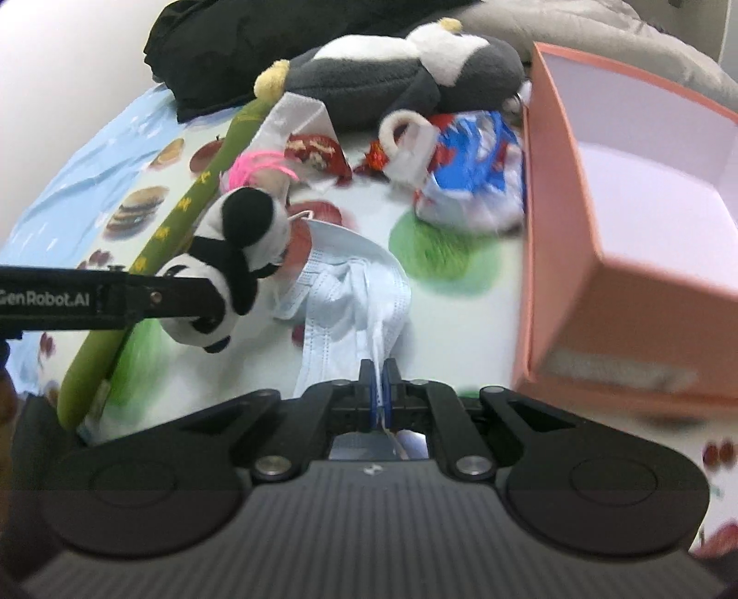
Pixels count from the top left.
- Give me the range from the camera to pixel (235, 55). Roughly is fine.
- 17 in
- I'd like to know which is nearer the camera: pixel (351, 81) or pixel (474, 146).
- pixel (474, 146)
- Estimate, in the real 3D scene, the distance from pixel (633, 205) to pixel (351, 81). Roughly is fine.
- 12 in
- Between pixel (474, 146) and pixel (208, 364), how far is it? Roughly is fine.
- 11 in
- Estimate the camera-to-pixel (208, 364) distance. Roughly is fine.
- 9 in
